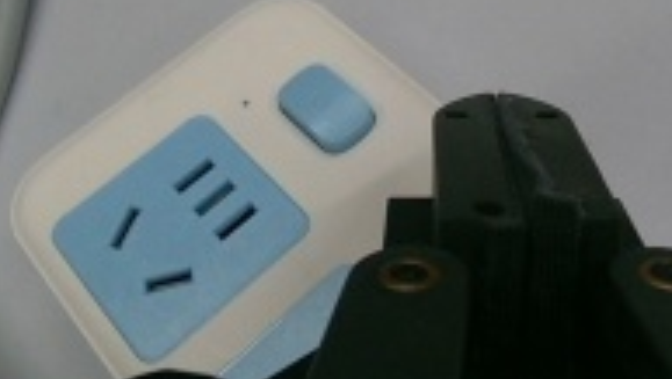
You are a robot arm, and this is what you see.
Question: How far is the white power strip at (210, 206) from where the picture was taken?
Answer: Roughly 13.4 cm from the viewpoint.

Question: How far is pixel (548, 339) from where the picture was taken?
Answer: Roughly 8.2 cm from the viewpoint.

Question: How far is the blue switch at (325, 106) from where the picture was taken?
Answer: Roughly 13.7 cm from the viewpoint.

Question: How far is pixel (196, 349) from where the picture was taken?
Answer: Roughly 12.2 cm from the viewpoint.

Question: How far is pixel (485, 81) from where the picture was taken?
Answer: Roughly 16.8 cm from the viewpoint.

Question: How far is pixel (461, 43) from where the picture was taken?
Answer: Roughly 17.4 cm from the viewpoint.

